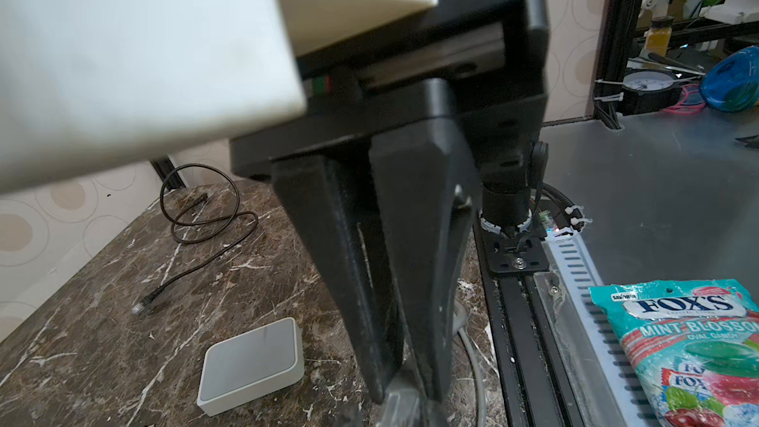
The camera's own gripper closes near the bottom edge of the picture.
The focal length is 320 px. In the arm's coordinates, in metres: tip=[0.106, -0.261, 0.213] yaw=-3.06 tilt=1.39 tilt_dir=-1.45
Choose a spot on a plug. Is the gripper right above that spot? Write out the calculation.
Plug: at (393, 421)
Where the gripper would land: (387, 421)
Error right in the image ≈ 0.002 m
Error up in the image ≈ -0.001 m
Image right, in the arm's axes = (cos(yaw), sin(yaw)) = (cos(-3.06), sin(-3.06)) = (-0.997, -0.082)
Image up, in the arm's axes = (-sin(yaw), cos(yaw)) = (0.082, -0.997)
Move = error right × image right + error up × image up = 0.002 × (-0.997, -0.082) + (-0.001) × (0.082, -0.997) = (-0.002, 0.001) m
New position = tip + move = (0.106, -0.261) + (-0.002, 0.001) = (0.104, -0.260) m
Length of the move = √((-0.002)² + 0.001²) = 0.002 m
Lined up (within 0.02 m)? 0.002 < 0.02, so yes
